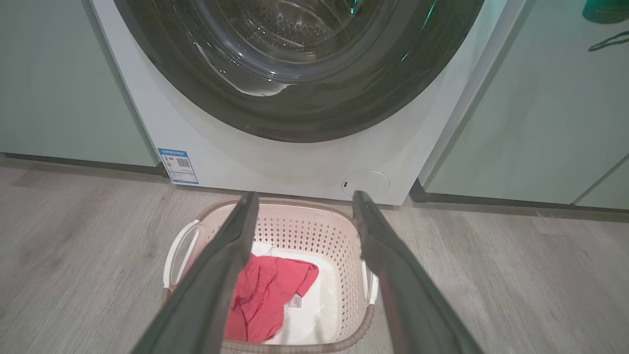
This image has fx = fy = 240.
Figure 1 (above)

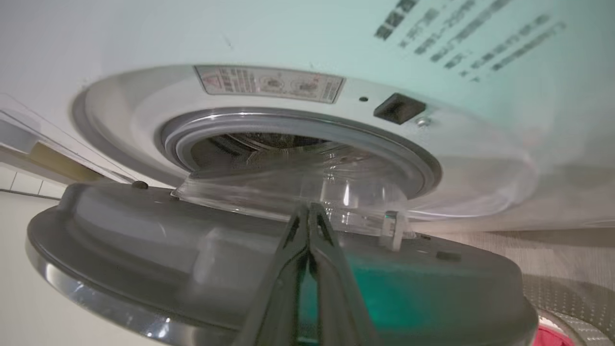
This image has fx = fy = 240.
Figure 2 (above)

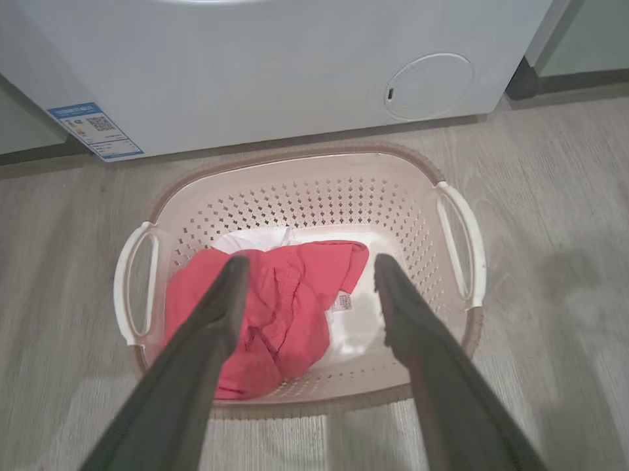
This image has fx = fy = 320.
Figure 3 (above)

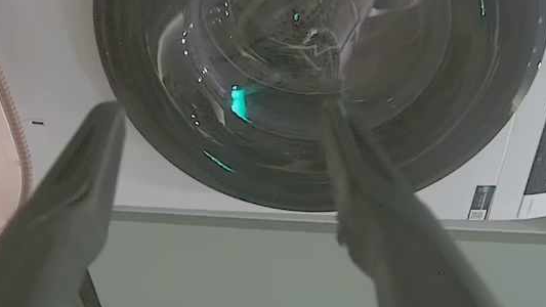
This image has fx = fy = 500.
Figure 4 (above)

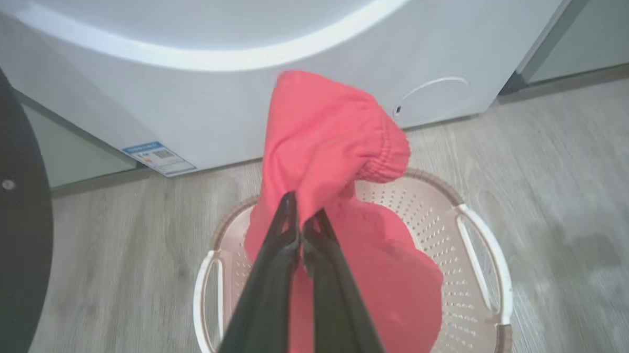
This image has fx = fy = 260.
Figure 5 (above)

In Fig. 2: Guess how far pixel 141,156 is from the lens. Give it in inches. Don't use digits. ten inches
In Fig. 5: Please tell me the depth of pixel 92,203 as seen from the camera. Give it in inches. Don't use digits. twenty-two inches
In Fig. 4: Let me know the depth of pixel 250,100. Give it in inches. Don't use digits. twenty-five inches
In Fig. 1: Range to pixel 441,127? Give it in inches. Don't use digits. eighteen inches
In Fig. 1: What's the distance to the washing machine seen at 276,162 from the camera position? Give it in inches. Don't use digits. twenty-one inches
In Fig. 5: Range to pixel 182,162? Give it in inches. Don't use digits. eighteen inches
